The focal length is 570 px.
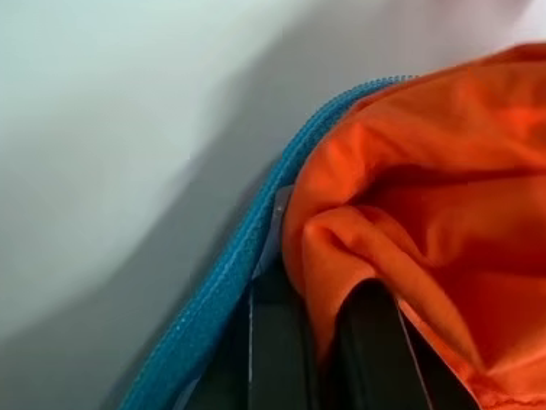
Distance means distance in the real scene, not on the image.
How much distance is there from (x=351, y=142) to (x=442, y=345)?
0.03 metres

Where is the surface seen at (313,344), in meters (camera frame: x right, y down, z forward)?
(0.005, 0.017, 0.070)

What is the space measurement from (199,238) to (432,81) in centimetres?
4.2

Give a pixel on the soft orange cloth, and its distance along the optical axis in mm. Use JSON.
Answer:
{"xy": [513, 231], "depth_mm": 84}

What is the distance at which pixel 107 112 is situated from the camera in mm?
78

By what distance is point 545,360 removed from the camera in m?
0.09

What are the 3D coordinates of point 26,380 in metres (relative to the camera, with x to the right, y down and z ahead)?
(-0.032, 0.023, 0.074)

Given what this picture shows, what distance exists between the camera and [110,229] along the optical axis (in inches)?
3.13

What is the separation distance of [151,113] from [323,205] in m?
0.03

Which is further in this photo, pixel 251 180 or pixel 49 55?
pixel 251 180

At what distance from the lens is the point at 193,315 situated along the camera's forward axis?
81 millimetres

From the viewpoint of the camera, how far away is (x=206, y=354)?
0.08 meters

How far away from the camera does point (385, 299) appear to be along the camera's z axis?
0.240 ft

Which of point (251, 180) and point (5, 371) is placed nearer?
point (5, 371)

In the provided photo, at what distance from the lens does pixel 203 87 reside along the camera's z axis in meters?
0.09

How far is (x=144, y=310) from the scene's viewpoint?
0.08 metres
